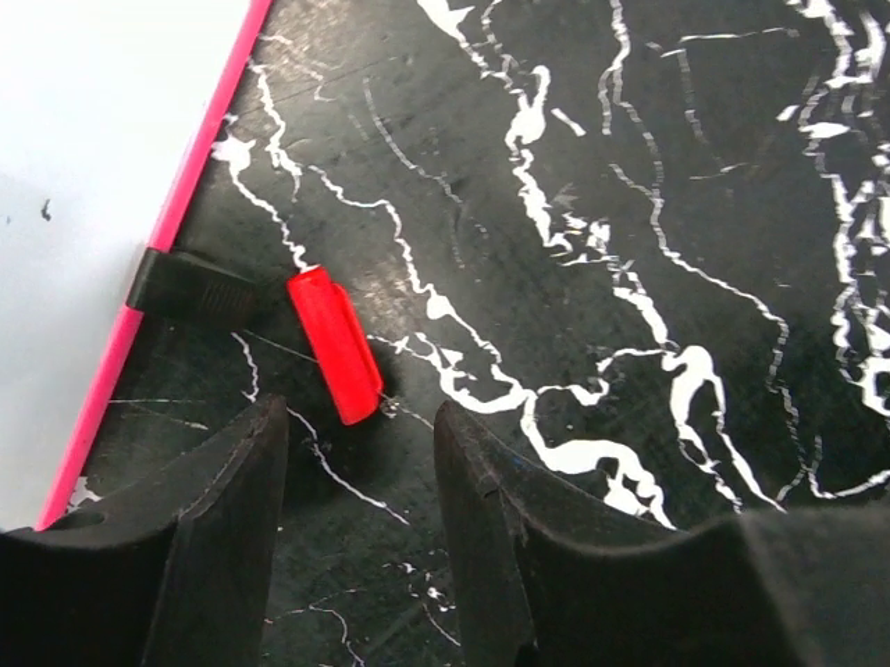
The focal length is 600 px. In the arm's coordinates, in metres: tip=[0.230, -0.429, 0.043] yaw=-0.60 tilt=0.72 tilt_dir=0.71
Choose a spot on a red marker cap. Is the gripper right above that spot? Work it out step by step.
Red marker cap: pixel (335, 345)
Where the gripper would land: (348, 398)
Offset right in the picture: about -0.003 m
Offset up in the picture: about 0.015 m
Picture right, in the arm's axes = (cos(yaw), sin(yaw)) = (cos(-0.60), sin(-0.60)) = (0.825, -0.565)
Picture up, in the arm's axes = (-sin(yaw), cos(yaw)) = (0.565, 0.825)
Move = offset right * picture right + offset up * picture up = -0.003 * (0.825, -0.565) + 0.015 * (0.565, 0.825) = (0.006, 0.014) m
Target = tip + move = (0.230, -0.429) + (0.006, 0.014) = (0.236, -0.415) m
Length of the move = sqrt(0.006^2 + 0.014^2) = 0.015 m
Lined up (within 0.02 m)? 0.015 < 0.02, so yes
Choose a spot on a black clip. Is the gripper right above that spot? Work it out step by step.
Black clip: pixel (192, 286)
Where the gripper would land: (348, 398)
Offset right in the picture: about -0.037 m
Offset up in the picture: about 0.033 m
Picture right, in the arm's axes = (cos(yaw), sin(yaw)) = (cos(-0.60), sin(-0.60)) = (0.825, -0.565)
Picture up, in the arm's axes = (-sin(yaw), cos(yaw)) = (0.565, 0.825)
Move = offset right * picture right + offset up * picture up = -0.037 * (0.825, -0.565) + 0.033 * (0.565, 0.825) = (-0.012, 0.048) m
Target = tip + move = (0.230, -0.429) + (-0.012, 0.048) = (0.218, -0.381) m
Length of the move = sqrt((-0.012)^2 + 0.048^2) = 0.049 m
Lined up (within 0.02 m)? 0.049 >= 0.02, so no
